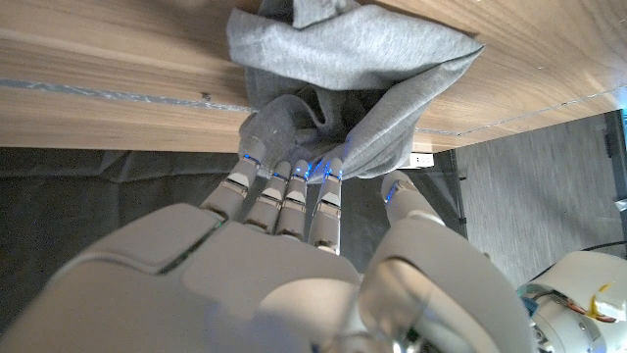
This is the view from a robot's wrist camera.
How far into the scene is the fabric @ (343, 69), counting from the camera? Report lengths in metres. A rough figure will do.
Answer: 0.19 metres
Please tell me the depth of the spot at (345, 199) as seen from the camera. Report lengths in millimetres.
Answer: 713 millimetres
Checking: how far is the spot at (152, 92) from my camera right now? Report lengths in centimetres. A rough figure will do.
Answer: 25 centimetres
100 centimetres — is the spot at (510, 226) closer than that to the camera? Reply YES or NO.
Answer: NO
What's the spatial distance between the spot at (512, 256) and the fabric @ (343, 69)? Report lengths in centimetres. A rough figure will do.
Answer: 205 centimetres
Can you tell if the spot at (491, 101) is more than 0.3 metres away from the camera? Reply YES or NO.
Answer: YES
